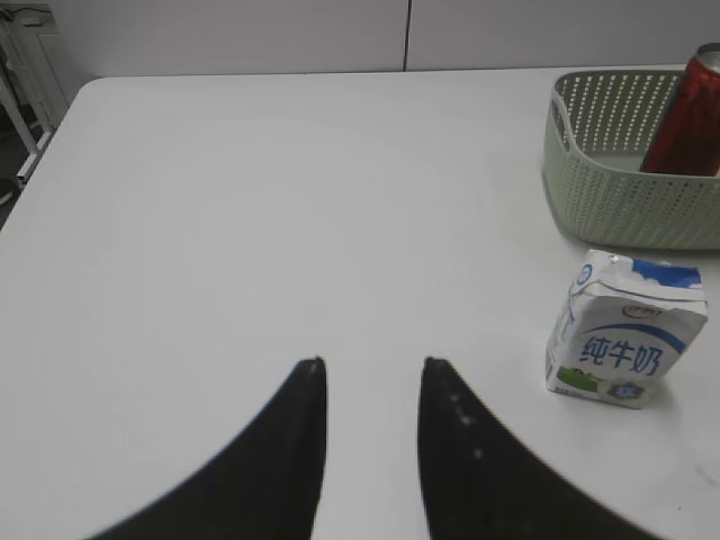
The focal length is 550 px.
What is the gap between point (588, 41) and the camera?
687 mm

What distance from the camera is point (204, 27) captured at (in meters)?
0.627

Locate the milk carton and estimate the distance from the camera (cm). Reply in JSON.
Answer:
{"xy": [621, 343], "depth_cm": 32.0}

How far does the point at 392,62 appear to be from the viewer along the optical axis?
0.675 metres

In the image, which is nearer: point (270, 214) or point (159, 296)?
point (159, 296)

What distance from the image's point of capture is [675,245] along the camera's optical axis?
454 millimetres

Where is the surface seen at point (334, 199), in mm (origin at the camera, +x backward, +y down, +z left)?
(-498, -47, 23)

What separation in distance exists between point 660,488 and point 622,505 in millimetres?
28

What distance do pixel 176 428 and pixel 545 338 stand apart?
258 mm

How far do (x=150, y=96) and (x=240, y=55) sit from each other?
114mm

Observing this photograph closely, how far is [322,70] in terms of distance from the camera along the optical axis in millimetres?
677

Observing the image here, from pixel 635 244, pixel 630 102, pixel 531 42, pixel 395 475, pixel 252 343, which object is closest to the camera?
pixel 395 475

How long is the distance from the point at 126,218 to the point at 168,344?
0.474ft

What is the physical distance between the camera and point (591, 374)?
0.345m

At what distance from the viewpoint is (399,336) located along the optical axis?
39.6 cm

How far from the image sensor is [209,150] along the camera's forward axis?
0.548 m

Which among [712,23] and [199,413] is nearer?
[199,413]

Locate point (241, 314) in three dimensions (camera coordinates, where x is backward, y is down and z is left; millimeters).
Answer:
(-407, 46, 87)
